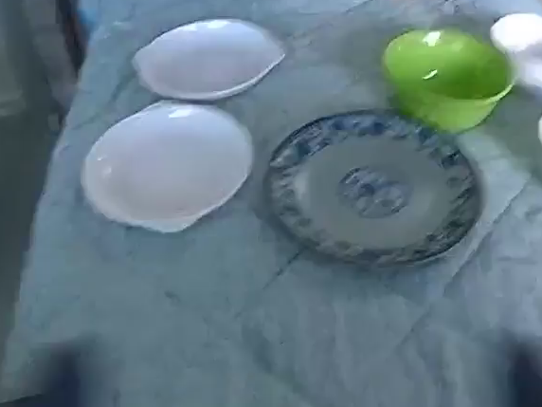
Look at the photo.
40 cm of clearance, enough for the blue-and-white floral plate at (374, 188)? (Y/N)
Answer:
Y
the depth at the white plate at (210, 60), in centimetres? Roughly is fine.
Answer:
63 cm or so.
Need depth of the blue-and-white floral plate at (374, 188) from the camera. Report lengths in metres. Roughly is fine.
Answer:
It's roughly 0.49 m from the lens.
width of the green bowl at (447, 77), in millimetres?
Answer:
Looks like 123 mm.
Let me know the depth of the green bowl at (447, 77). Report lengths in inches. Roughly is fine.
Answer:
Somewhere near 23 in.
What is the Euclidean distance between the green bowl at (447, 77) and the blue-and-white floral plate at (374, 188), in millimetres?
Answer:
They're about 168 mm apart.
